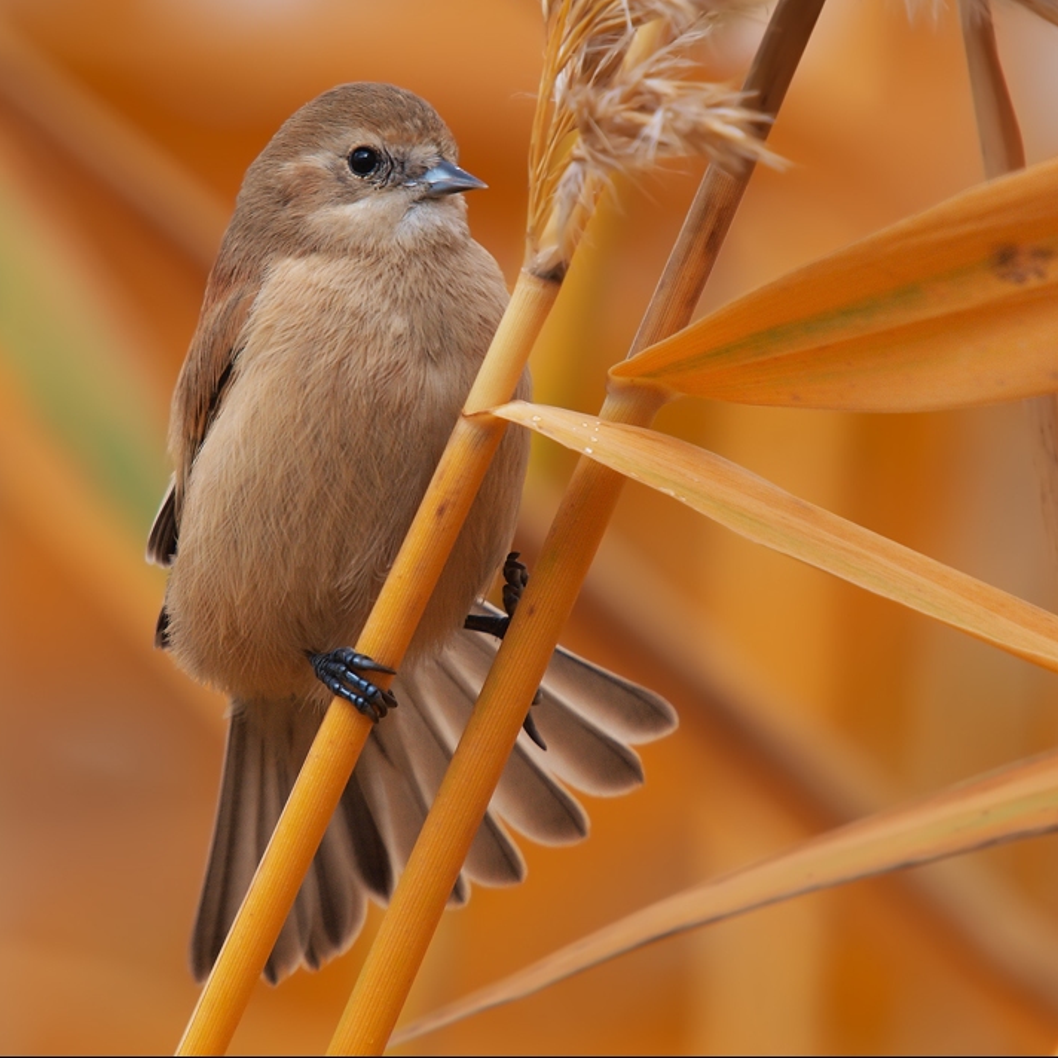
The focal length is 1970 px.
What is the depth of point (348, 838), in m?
0.281
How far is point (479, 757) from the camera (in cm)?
19.2
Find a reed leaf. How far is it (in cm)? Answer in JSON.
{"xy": [878, 849], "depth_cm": 23.2}
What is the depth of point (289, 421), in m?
0.263
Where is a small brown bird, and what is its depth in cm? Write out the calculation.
Position in the image: (335, 516)
Edge pixels: (323, 95), (358, 930)
Size in pixels = sqrt((358 - 323)^2 + (930 - 95)^2) = 836 px
Physical size ≈ 11.6 cm
Depth = focal length * physical size / size in pixels = 1970 * 11.6 / 836 = 27.3 cm
